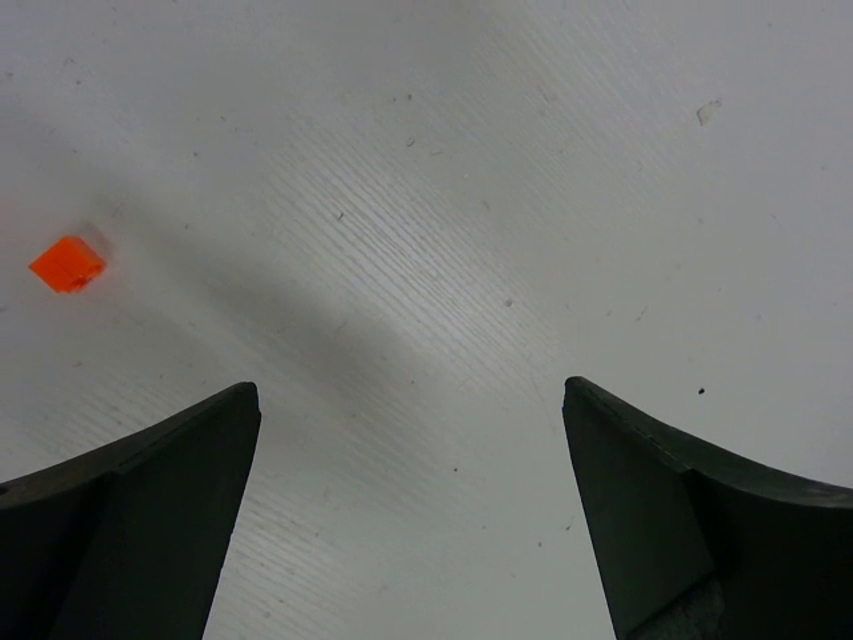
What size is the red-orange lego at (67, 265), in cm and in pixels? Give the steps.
True size ≈ 1.9 cm
Opposite edges: (49, 284), (88, 246)
Apparent size = √((88 - 49)² + (284 - 246)²) = 54 px
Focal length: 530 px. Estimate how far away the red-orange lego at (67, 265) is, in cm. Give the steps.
Distance from the camera = focal length · true size / apparent size = 530 · 1.9 / 54 = 18.6 cm
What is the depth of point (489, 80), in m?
0.233
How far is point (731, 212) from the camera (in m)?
0.280
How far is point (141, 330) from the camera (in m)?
0.205
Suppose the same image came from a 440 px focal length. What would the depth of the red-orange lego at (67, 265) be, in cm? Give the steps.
Distance from the camera = focal length · true size / apparent size = 440 · 1.9 / 54 = 15.5 cm
